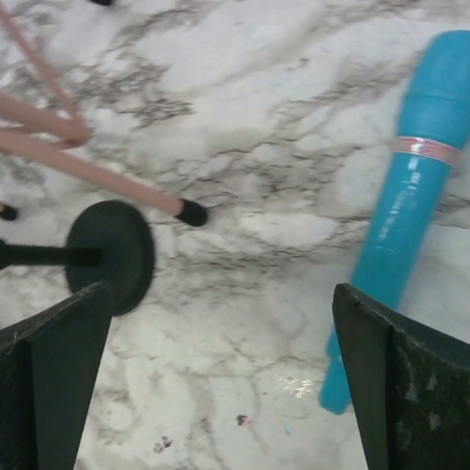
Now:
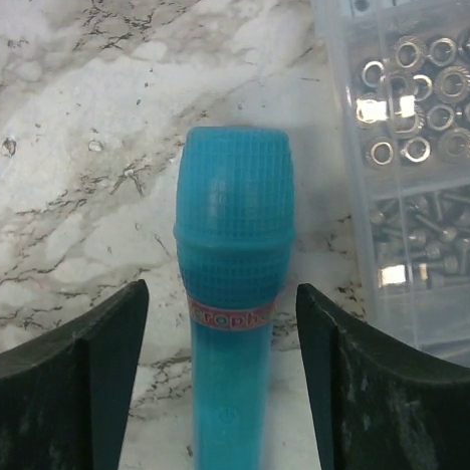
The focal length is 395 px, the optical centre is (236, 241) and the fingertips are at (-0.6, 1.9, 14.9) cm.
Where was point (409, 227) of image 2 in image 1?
out of view
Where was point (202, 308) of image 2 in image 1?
[408, 139]
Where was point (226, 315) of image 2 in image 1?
[424, 144]
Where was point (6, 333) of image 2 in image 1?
[247, 178]
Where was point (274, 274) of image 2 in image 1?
[464, 126]
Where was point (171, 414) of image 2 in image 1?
[337, 261]
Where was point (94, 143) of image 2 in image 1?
[357, 64]
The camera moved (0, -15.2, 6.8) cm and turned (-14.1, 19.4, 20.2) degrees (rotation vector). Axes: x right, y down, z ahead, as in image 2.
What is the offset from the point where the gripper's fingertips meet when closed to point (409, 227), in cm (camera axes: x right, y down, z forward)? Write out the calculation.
In image 1: out of view, so can't triangulate
Depth by eye ≈ 15.9 cm
Right of the camera = (x - centre x) * depth / focal length = (409 - 236) * 15.9 / 395 = 7.0 cm
Down from the camera = (y - centre y) * depth / focal length = (227 - 241) * 15.9 / 395 = -0.6 cm
From the fingertips = (right, down, depth) - fingertips = (7.0, -0.6, 15.9) - (-0.6, 1.9, 14.9) = (7.6, -2.5, 1.0) cm
Between the fingers? no
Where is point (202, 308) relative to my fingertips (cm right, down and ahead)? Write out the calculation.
In image 1: (408, 139)
Lens distortion: small
Without the rotation = (408, 139) rotated by (14.1, -19.4, -20.2) degrees = (213, 5)
Shift in y = 5 - 308 = -303 px
Pixels from centre = 5 - 241 = -236 px
Depth = (focal length * move down - pixels from centre * move ahead) / shift = (395 * (-15.2) - (-236) * 6.8) / (-303) = (-6004 - (-1604.8)) / (-303) = -4399.2 / (-303) = 14.5 cm
Right of the camera = (x - centre x) * depth / focal length = (202 - 236) * 14.5 / 395 = -1.2 cm
Down from the camera = (y - centre y) * depth / focal length = (308 - 241) * 14.5 / 395 = 2.5 cm
From the fingertips = (right, down, depth) - fingertips = (-1.2, 2.5, 14.5) - (-0.6, 1.9, 14.9) = (-0.6, 0.6, -0.4) cm
Between the fingers? yes
